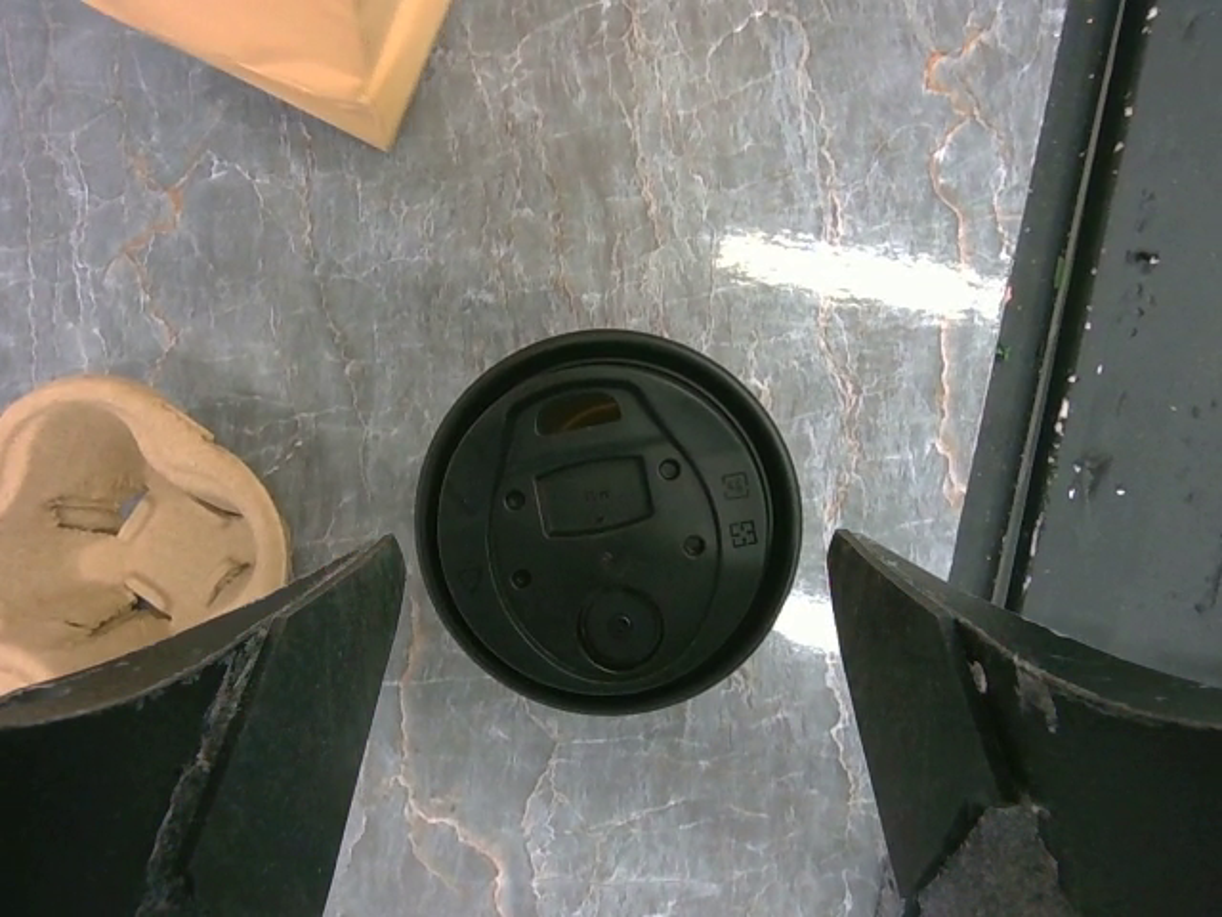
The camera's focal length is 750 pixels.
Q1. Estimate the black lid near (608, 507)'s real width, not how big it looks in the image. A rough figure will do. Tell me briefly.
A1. Something like 3 in.

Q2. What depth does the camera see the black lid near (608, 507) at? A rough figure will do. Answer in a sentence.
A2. I'd say 6 in.

